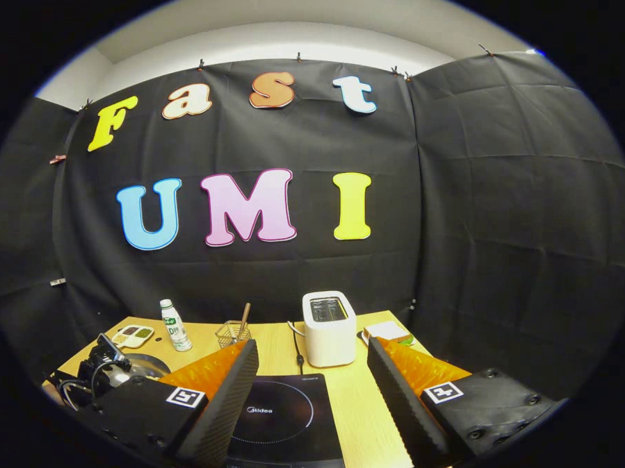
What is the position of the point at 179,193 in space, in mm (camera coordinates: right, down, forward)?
(-550, -197, 792)

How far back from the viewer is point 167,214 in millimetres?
791

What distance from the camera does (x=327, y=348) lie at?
45.2 centimetres

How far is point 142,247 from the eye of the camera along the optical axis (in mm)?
765

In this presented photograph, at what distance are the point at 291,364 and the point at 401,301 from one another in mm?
702

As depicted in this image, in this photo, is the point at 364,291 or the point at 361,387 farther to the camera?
the point at 364,291

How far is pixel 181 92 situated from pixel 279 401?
1.358 meters

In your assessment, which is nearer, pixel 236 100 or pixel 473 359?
pixel 473 359

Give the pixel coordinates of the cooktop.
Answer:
[281,417]

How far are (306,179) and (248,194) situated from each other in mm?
244

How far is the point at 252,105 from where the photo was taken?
82.7 centimetres

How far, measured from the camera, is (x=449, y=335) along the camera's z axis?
0.756m

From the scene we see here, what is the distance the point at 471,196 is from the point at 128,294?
5.175ft

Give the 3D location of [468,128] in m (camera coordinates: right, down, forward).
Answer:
(0.680, -0.536, 0.693)

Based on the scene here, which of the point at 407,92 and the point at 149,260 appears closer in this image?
the point at 149,260

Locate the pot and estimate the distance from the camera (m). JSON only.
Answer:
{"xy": [145, 365], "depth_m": 0.359}

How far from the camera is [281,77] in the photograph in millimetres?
845

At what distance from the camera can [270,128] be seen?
2.780ft

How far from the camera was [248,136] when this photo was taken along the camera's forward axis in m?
0.833
